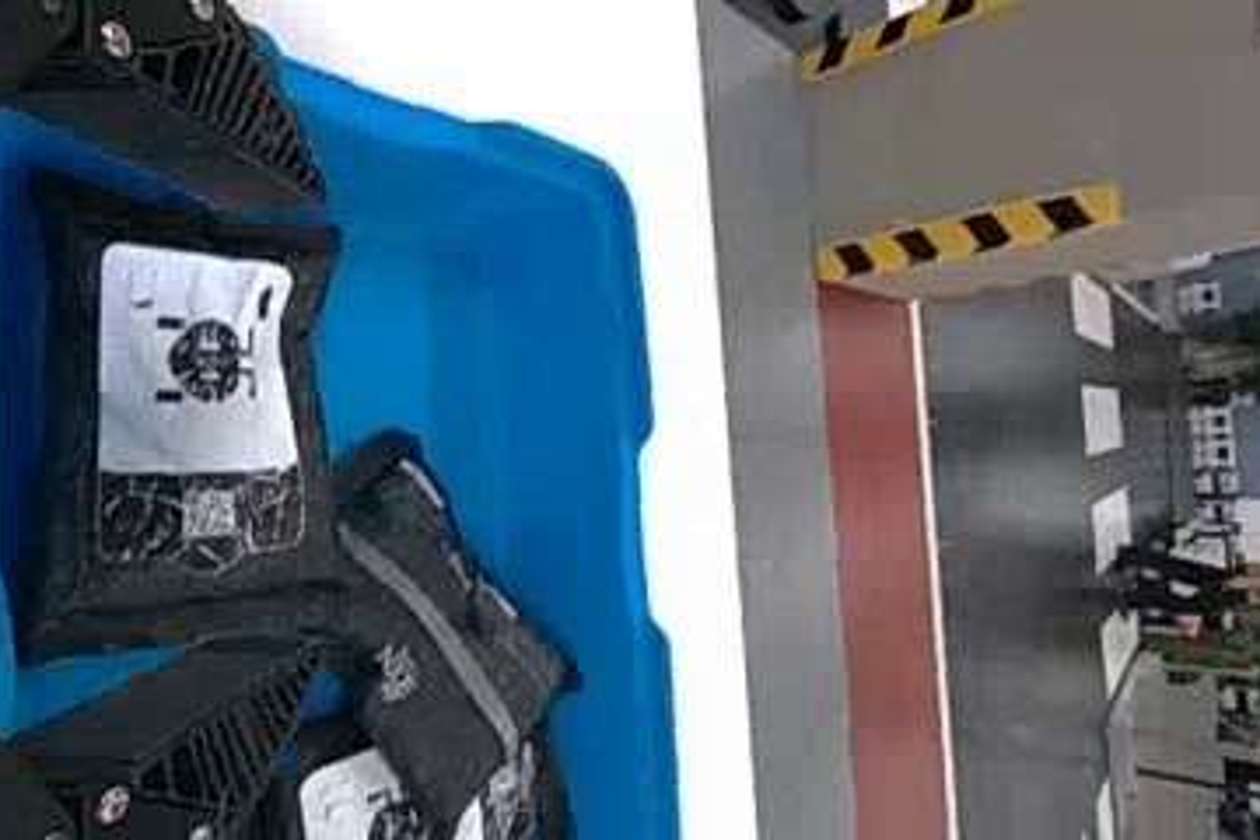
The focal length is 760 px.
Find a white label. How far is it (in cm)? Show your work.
Pixel: (190, 379)
Endpoints: (197, 253), (197, 470)
Apparent size = 470 − 253 = 217 px
Real size ≈ 6.6 cm
Distance = focal length × real size ÷ apparent size = 760 × 6.6 ÷ 217 = 23.1 cm
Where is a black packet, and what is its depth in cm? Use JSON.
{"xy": [187, 551], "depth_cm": 22.1}
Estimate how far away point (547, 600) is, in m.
0.34
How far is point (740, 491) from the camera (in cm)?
195.6
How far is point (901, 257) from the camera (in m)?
2.23
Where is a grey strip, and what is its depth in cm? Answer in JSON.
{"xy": [383, 568], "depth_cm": 26.6}
